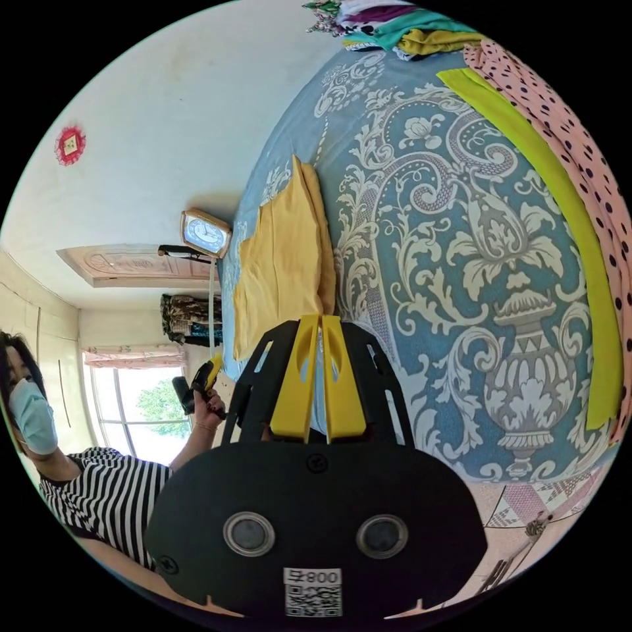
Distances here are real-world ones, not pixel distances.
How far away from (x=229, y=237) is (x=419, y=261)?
1320 mm

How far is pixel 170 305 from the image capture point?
7.513 ft

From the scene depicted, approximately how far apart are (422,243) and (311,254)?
0.17 metres

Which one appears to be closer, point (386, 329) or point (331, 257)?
point (386, 329)

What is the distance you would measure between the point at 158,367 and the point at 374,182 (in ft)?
13.17

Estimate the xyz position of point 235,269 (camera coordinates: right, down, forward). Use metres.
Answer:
(-0.474, -0.302, 0.987)

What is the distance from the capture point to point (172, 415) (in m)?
2.81

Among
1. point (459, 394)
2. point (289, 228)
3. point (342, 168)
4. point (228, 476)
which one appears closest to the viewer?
point (228, 476)

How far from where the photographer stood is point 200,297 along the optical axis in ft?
8.64

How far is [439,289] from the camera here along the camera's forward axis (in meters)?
0.14

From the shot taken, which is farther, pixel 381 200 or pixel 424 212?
pixel 381 200

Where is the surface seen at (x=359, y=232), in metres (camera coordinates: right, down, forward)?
(0.056, -0.118, 0.224)

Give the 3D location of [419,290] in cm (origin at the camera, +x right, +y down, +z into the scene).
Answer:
(9.8, -3.0, 15.9)

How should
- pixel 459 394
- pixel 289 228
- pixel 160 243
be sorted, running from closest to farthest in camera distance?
1. pixel 459 394
2. pixel 289 228
3. pixel 160 243

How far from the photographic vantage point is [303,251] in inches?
12.27

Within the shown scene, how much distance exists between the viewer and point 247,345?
697mm

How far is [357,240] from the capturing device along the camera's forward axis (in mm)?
227

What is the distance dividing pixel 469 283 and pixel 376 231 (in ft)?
0.41

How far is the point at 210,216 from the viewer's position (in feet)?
3.29

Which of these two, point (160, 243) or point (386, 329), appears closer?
point (386, 329)

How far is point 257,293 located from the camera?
1.746 ft

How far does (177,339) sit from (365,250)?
317.0 cm

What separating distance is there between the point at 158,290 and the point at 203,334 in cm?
104.2
